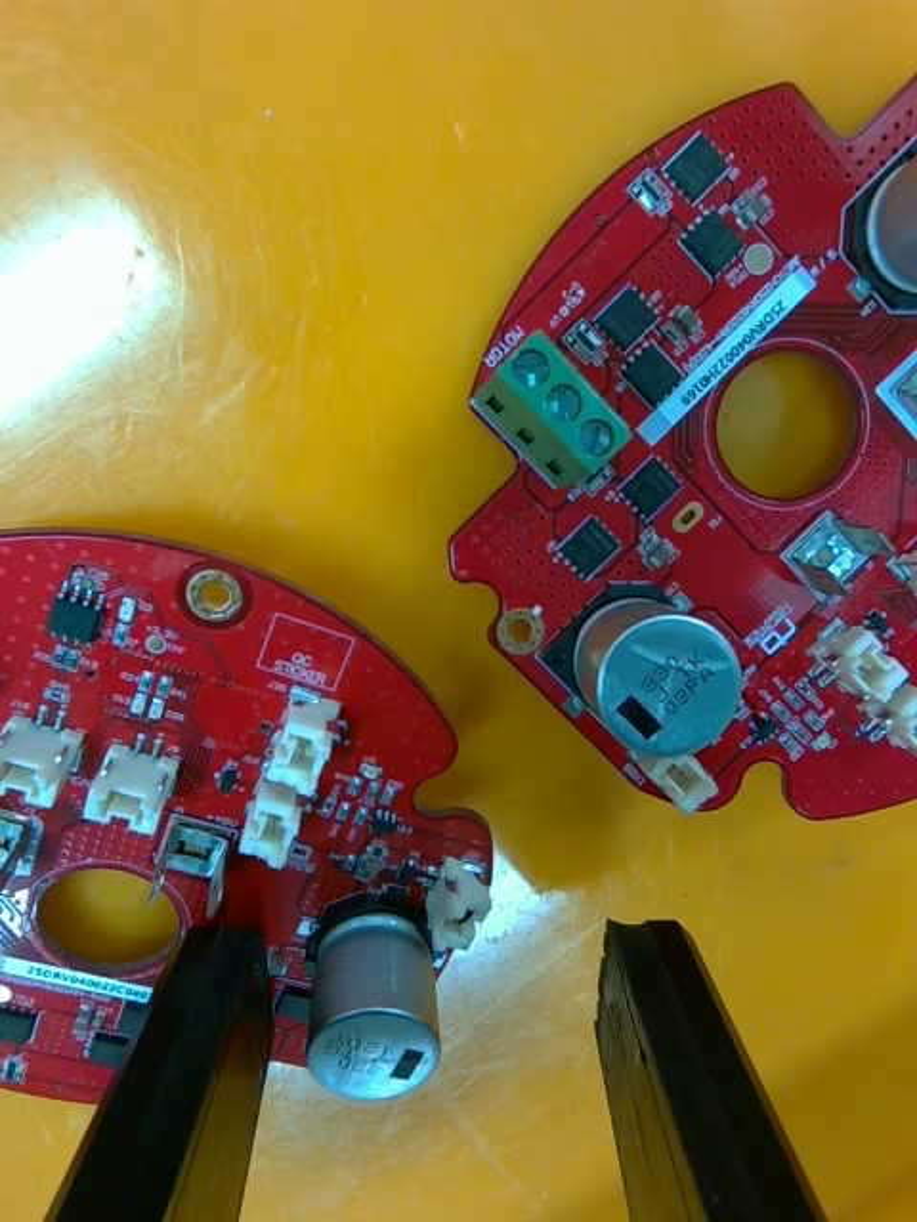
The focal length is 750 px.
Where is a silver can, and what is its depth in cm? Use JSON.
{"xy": [377, 993], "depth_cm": 8.8}
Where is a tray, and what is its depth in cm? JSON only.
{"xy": [459, 478], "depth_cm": 9.7}
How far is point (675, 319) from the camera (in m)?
0.091
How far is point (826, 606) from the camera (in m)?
0.097
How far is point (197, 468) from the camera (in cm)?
9.3
